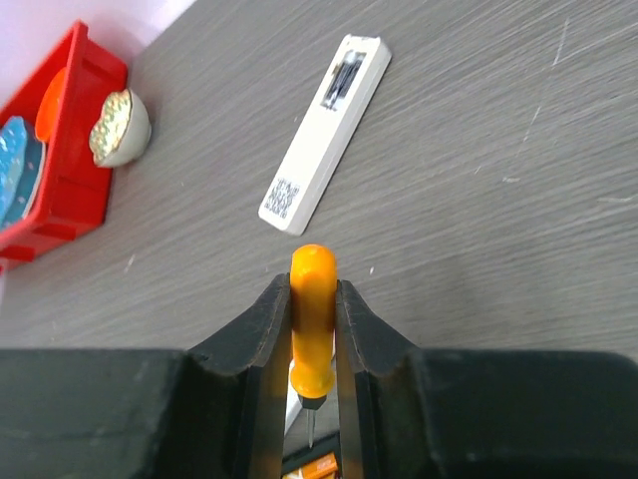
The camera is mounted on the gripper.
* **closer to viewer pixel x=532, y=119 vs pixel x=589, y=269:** Pixel x=589, y=269.
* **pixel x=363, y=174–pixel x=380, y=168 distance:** 1.3 cm.
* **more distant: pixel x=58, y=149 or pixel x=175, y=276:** Pixel x=58, y=149.
